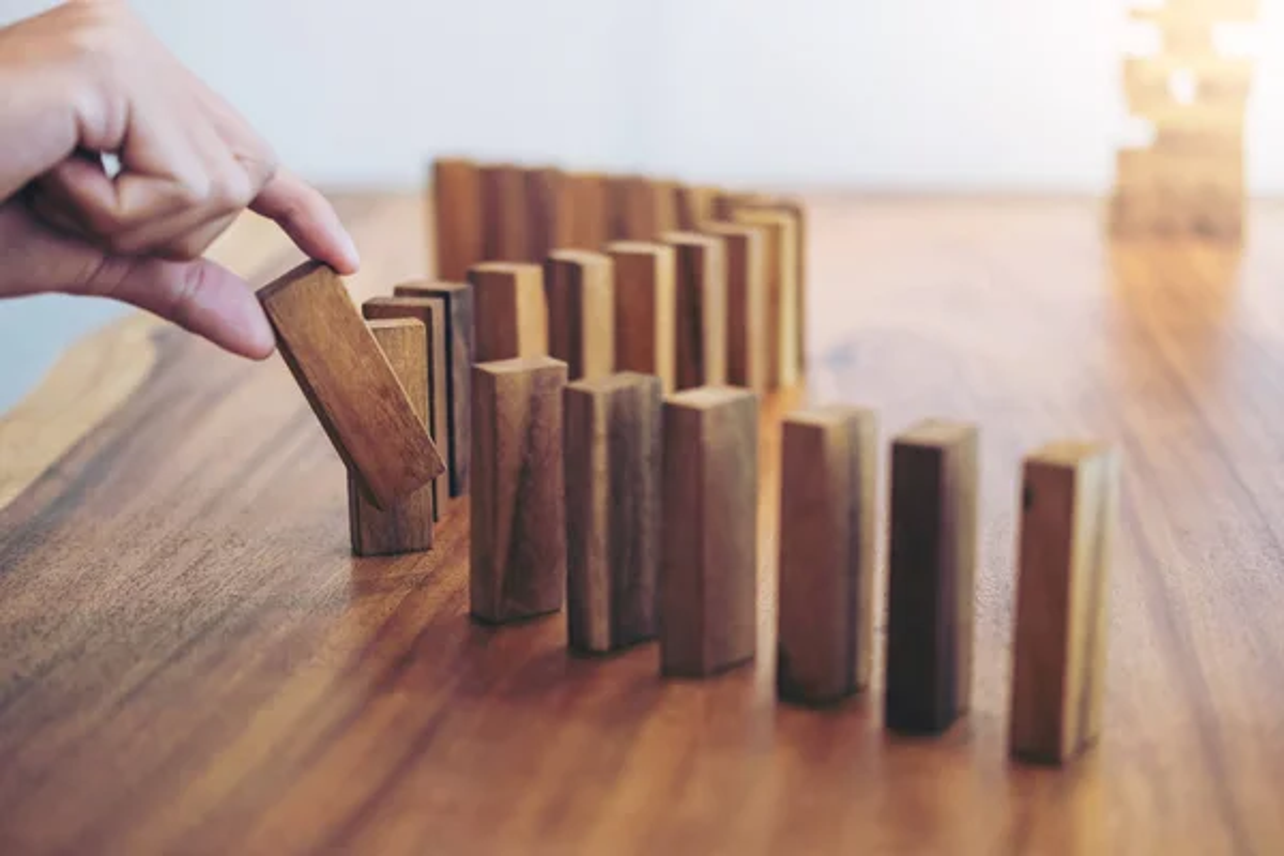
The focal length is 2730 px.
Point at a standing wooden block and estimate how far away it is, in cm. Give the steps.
Pixel: (1062, 598)
Endpoints: (1049, 760), (1075, 444)
Size in pixels = sqrt((1075 - 1049)^2 + (760 - 444)^2) = 317 px
Real size ≈ 7.5 cm
Depth = focal length * real size / size in pixels = 2730 * 7.5 / 317 = 64.6 cm
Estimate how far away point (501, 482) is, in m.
0.724
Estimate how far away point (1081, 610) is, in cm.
64.6
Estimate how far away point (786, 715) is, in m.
0.673
